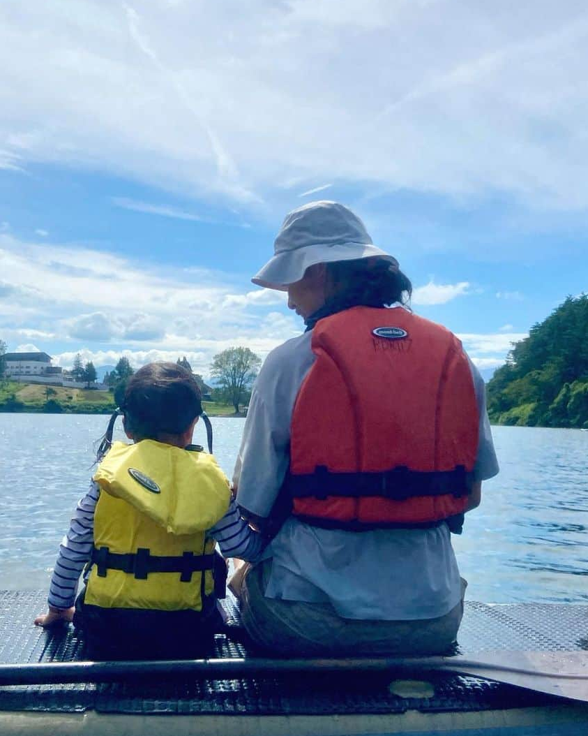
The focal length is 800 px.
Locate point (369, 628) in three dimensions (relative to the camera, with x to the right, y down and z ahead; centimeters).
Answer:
(27, 93, 289)

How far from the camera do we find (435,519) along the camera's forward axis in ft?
9.29

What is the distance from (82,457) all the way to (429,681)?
881 inches

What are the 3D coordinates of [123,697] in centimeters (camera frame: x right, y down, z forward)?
(-60, 116, 282)

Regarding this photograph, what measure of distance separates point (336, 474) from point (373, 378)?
0.35m

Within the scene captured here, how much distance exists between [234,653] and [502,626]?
147cm

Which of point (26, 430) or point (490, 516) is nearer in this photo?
point (490, 516)

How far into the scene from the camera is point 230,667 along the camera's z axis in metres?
2.91

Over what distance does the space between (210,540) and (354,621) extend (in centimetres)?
60

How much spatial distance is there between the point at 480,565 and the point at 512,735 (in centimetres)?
606

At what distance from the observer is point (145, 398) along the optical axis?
297 cm

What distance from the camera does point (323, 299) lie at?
3.05 m

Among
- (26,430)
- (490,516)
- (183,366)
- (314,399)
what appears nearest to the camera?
(314,399)

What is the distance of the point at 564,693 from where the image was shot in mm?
2908

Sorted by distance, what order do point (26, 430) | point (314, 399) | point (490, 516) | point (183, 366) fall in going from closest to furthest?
point (314, 399) → point (183, 366) → point (490, 516) → point (26, 430)

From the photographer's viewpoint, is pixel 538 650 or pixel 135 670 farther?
pixel 538 650

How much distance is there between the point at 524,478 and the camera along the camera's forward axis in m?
18.9

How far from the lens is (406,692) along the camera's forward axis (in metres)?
2.93

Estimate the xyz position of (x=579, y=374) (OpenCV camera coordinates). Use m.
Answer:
(26.99, 0.61, 76.90)

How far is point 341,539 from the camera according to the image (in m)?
2.80

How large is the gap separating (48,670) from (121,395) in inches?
40.6

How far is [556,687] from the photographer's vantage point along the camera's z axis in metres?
2.94

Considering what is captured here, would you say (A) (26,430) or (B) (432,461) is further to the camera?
(A) (26,430)
